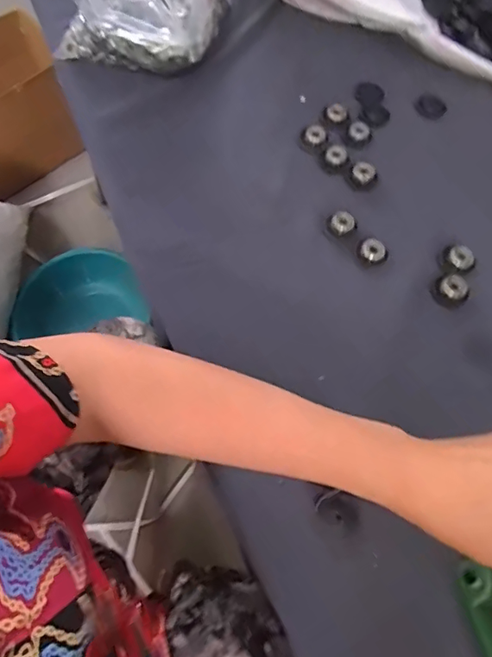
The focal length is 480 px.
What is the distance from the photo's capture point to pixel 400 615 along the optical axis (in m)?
0.40

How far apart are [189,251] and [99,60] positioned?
0.929 feet

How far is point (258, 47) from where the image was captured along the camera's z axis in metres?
0.58

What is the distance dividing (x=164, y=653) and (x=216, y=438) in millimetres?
221

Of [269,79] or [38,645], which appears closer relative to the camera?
[38,645]

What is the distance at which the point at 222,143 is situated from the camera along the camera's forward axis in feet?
1.64

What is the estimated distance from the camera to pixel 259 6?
2.008 feet

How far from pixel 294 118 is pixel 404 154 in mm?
123

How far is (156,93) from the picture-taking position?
1.698 feet

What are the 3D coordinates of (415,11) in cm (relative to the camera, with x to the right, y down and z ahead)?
(18.8, -36.2, 55.3)

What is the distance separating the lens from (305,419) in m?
0.33

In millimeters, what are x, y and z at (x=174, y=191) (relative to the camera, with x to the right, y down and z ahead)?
(-75, -141, 473)

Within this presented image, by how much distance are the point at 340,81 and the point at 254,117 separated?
12.8 centimetres

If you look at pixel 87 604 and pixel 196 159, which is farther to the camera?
pixel 196 159

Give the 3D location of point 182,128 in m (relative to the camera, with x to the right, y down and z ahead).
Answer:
(-0.070, -0.217, 0.495)

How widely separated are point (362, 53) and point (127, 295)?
54.9cm

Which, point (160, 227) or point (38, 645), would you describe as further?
point (160, 227)

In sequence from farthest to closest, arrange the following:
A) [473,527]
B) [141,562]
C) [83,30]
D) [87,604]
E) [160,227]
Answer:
[141,562] → [83,30] → [160,227] → [473,527] → [87,604]

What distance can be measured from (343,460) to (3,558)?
0.669ft

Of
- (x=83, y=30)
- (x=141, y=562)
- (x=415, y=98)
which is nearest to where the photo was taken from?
(x=83, y=30)

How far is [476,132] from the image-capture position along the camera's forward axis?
1.826 ft

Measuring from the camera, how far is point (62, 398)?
28.4 cm

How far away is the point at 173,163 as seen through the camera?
480 millimetres
